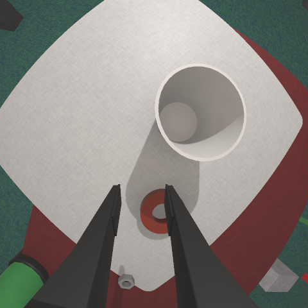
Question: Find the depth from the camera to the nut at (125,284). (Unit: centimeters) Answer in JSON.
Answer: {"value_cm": 26.6}

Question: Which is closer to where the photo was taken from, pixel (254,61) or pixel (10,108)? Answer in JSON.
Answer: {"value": "pixel (10,108)"}

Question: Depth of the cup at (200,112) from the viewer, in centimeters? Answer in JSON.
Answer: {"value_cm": 24.2}

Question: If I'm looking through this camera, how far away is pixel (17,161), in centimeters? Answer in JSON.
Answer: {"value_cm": 23.7}

